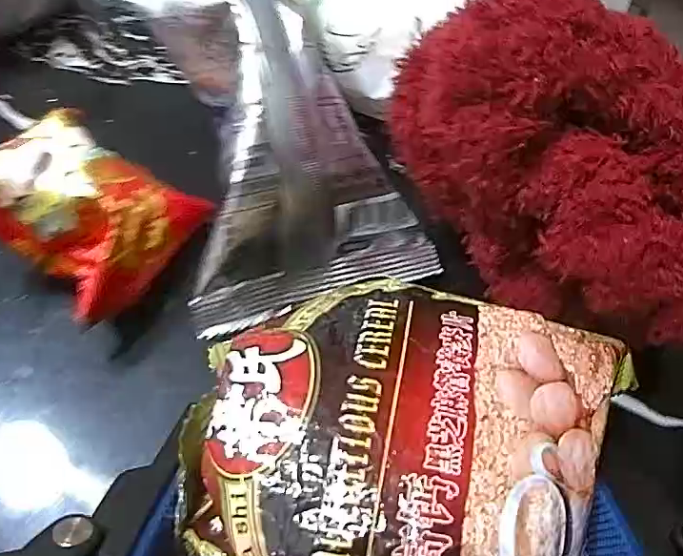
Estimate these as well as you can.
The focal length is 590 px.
1. The cereal packet located at [404, 455] vs pixel [44, 520]: is the first one nearer the camera?
yes
2. From the camera's point of view, which is nearer: pixel [655, 53] or pixel [327, 536]?
Pixel [327, 536], by the look of it.
3. Given 300 millimetres, is pixel [176, 177] nearer the camera than that?
yes
4. Q: distance between pixel [176, 177] and pixel [44, 520]? No need to be exact.
I'd say 112 millimetres.
5. Where along the depth axis is pixel [50, 507], counting from the camera? No need to be exact.
Estimated at 121 millimetres.
6. What margin of depth does pixel [148, 302] have over pixel [460, 178]? No need to be exact.
24 millimetres.
